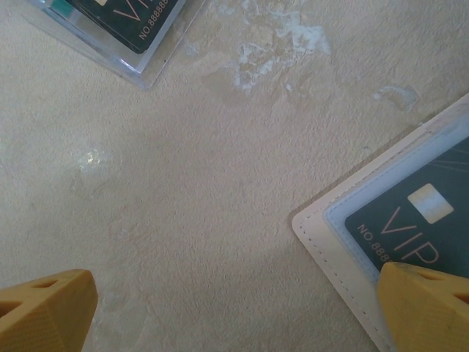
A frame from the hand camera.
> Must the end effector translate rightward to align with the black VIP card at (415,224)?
Yes
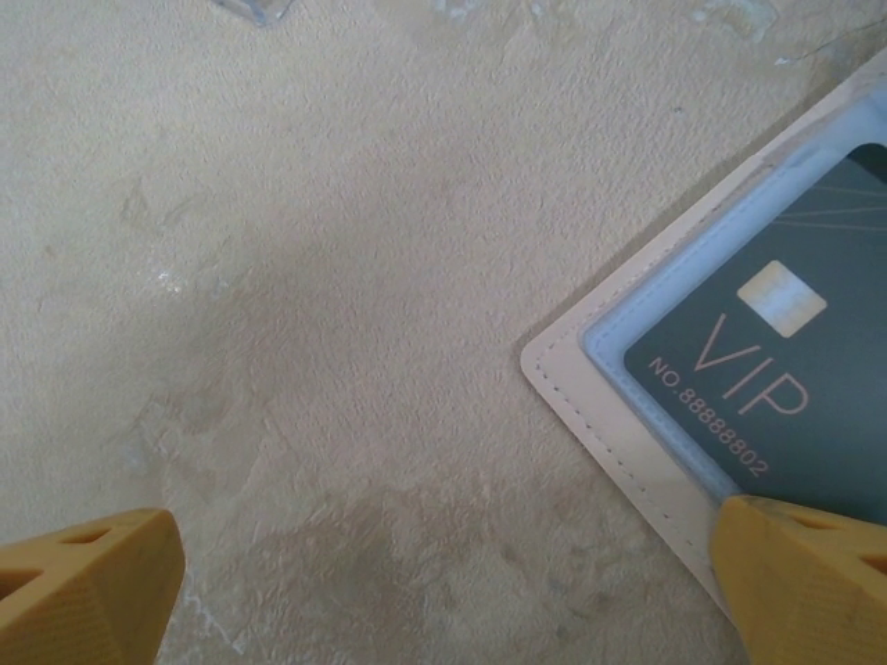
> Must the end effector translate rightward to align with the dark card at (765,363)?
Yes
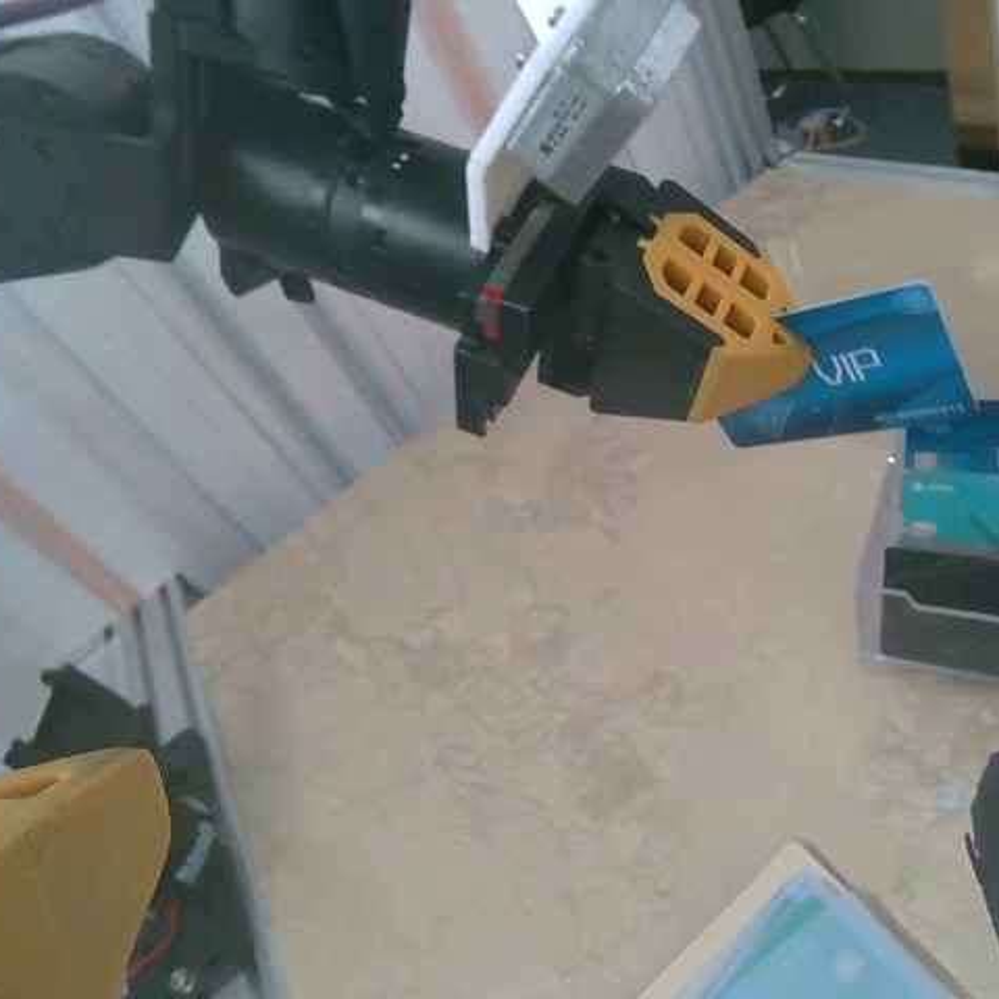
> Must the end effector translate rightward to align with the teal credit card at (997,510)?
Yes
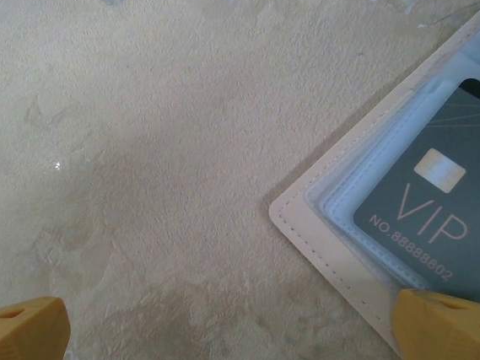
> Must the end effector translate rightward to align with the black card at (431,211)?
Yes
